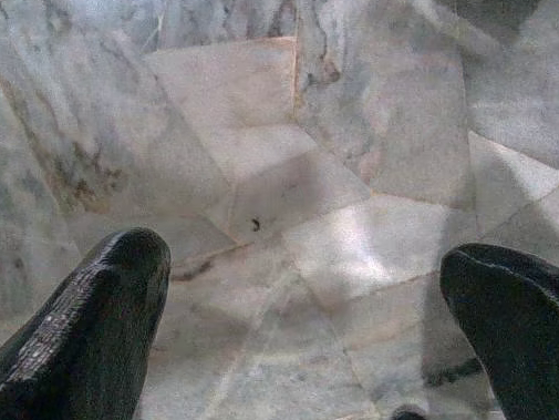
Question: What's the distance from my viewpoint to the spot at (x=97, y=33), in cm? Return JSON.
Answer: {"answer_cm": 101.2}

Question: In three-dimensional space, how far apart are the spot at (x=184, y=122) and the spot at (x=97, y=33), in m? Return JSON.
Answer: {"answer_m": 0.336}

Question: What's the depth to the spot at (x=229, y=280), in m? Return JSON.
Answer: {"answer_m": 0.752}

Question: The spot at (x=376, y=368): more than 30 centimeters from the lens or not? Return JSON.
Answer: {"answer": true}

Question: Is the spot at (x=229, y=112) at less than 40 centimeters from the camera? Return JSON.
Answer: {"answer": false}

